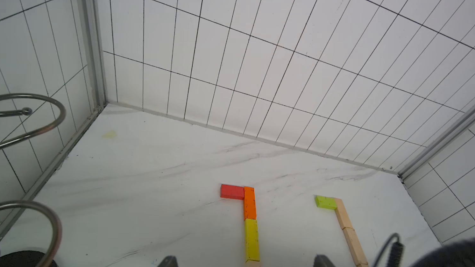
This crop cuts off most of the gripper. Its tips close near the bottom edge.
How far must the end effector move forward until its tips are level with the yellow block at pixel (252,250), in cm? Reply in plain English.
Approx. 25.2cm.

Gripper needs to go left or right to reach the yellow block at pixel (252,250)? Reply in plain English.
right

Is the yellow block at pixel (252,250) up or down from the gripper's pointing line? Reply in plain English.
The gripper should go down.

